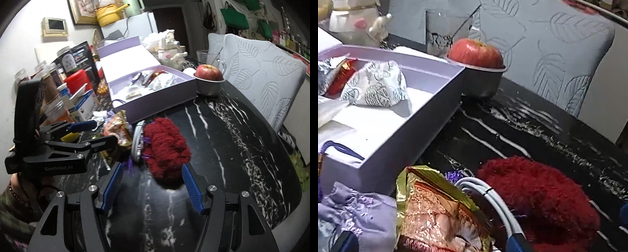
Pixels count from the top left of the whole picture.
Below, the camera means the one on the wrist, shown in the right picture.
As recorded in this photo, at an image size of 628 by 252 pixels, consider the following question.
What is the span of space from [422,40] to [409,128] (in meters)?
0.752

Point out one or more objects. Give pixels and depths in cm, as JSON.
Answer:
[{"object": "snack packet", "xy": [439, 238], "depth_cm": 10.7}, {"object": "lavender box", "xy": [400, 145], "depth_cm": 18.7}]

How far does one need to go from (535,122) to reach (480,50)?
0.129 meters

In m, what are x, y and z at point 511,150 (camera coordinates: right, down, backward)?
(0.046, 0.027, -0.279)

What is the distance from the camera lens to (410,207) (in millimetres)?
118

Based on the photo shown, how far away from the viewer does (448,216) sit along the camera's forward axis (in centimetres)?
11.8

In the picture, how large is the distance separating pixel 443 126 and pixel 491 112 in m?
0.084

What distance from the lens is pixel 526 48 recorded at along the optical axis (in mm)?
572

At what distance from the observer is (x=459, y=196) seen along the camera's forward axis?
13.5cm

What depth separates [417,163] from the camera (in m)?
0.230

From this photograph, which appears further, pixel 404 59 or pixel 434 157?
pixel 404 59

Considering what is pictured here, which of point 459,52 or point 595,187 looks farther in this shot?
point 459,52

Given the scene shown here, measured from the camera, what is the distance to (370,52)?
1.117 ft

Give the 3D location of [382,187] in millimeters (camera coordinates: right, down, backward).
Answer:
(-71, 48, -174)

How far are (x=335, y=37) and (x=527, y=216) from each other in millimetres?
416

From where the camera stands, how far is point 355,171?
137 mm

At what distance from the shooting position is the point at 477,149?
26.7cm

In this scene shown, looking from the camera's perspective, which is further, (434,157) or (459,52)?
(459,52)
